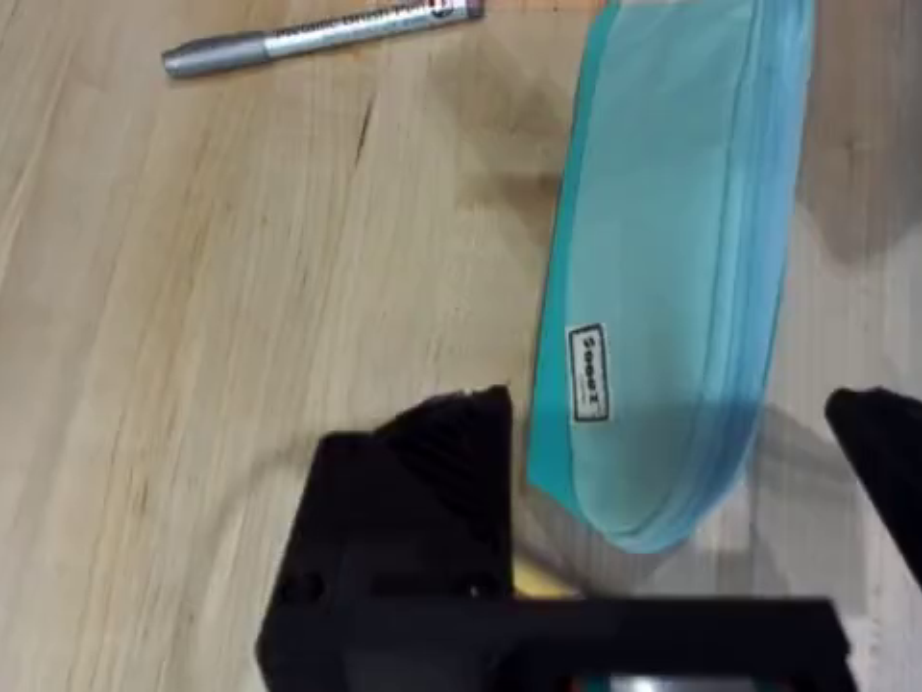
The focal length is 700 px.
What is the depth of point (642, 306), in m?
0.21
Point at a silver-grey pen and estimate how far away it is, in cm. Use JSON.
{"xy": [218, 54], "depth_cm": 30.6}
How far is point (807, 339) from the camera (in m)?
0.29
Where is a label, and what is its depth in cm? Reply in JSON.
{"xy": [588, 345], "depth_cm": 22.9}
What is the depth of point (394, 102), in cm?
31.0
